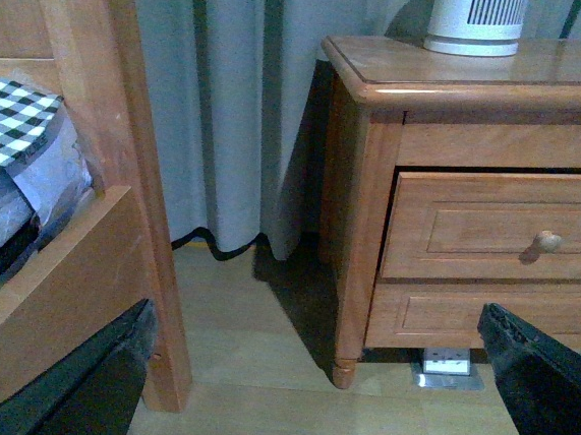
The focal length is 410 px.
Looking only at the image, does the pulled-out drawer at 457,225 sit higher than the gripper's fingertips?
Yes.
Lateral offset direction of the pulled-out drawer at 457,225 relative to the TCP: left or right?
Right.
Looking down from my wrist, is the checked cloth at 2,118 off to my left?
Yes.
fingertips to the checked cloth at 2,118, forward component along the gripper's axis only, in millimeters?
245 millimeters.
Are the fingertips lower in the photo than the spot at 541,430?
No.
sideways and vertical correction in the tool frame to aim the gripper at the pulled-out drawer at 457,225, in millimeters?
Right by 195 millimeters, down by 156 millimeters.
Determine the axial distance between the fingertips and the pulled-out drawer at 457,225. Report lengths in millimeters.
327 millimeters.
